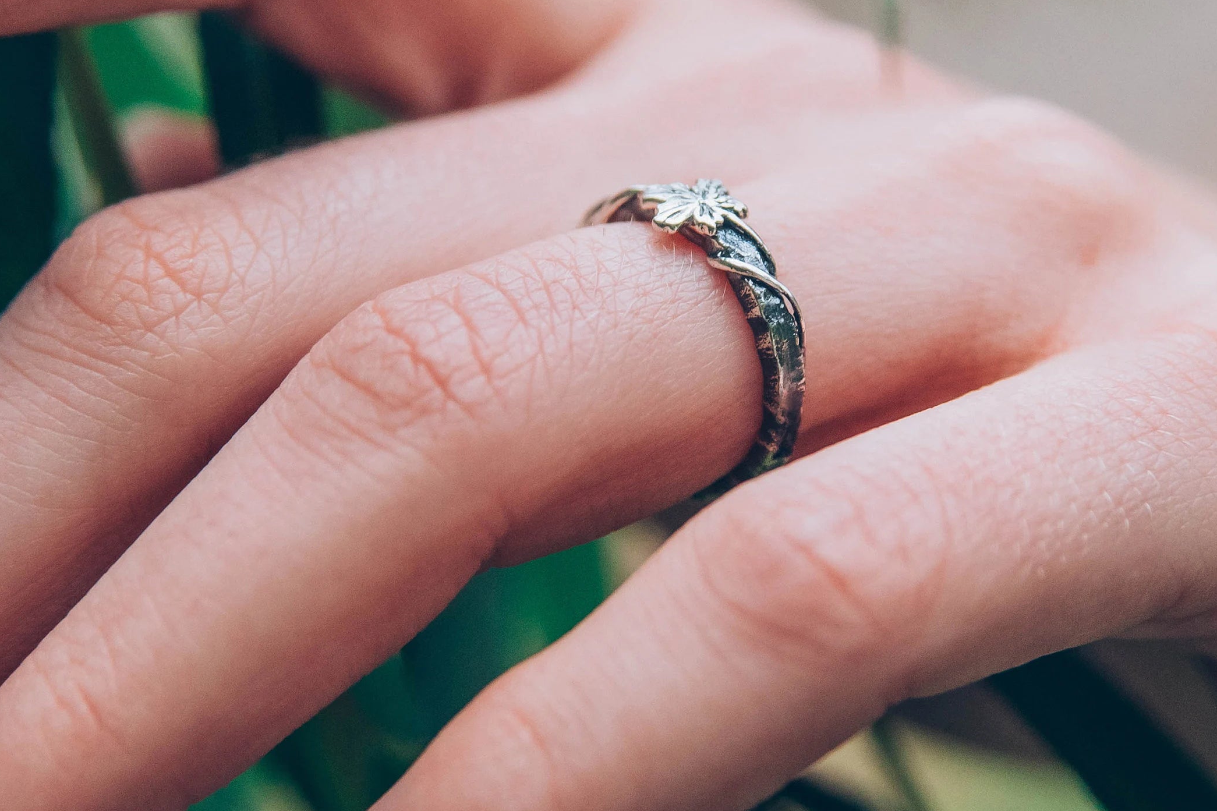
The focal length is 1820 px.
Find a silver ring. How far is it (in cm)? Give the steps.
Location: (752, 293)
Endpoints: (682, 188), (791, 457)
Apparent size = sqrt((791 - 682)**2 + (457 - 188)**2) = 290 px
Actual size ~ 1.7 cm
Depth = focal length * actual size / apparent size = 1820 * 1.7 / 290 = 10.7 cm
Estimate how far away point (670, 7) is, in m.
0.142
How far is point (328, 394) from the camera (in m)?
0.097
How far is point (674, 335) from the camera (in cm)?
10.3
